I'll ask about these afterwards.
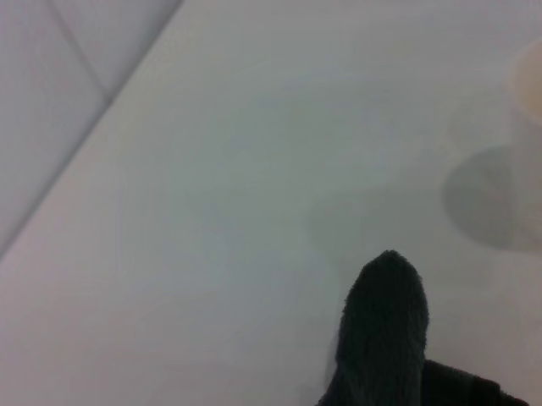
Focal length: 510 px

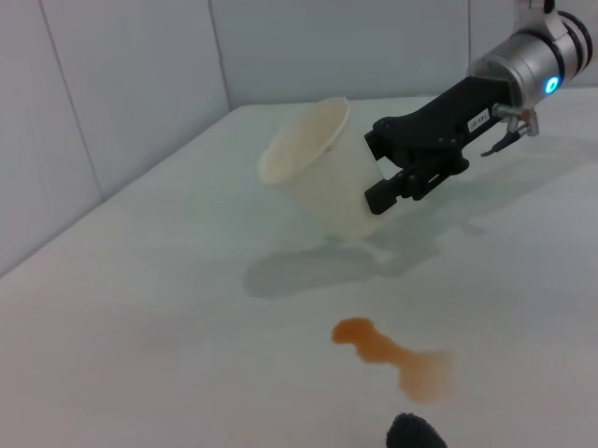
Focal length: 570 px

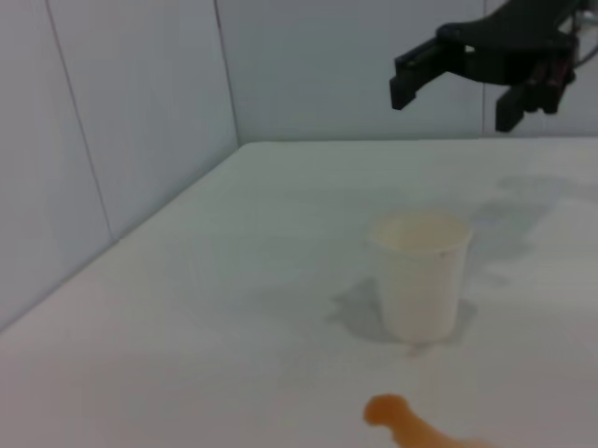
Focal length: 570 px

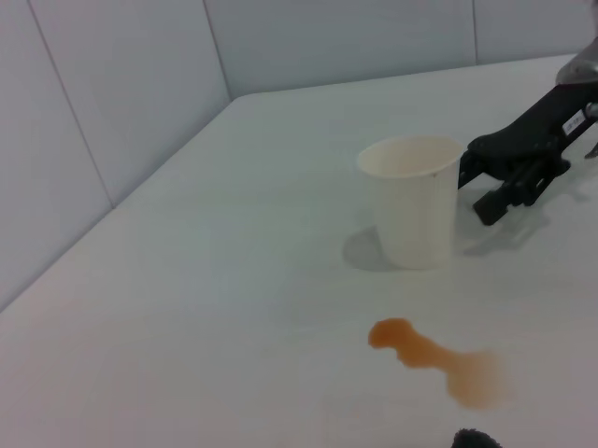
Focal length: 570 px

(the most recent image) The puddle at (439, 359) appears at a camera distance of 0.331 m.
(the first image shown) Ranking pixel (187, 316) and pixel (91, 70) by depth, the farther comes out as pixel (91, 70).
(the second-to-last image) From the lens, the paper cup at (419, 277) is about 0.379 m away.
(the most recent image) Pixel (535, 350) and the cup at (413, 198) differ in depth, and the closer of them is pixel (535, 350).
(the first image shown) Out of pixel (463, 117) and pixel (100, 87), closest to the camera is pixel (463, 117).
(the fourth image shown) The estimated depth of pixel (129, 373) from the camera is 0.368 m.
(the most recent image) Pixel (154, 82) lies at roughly 0.706 m from the camera.
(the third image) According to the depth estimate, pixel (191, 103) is 0.774 m from the camera.
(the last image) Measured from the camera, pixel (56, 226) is 0.539 m away.
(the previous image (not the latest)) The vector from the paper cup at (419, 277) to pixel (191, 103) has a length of 0.495 m.
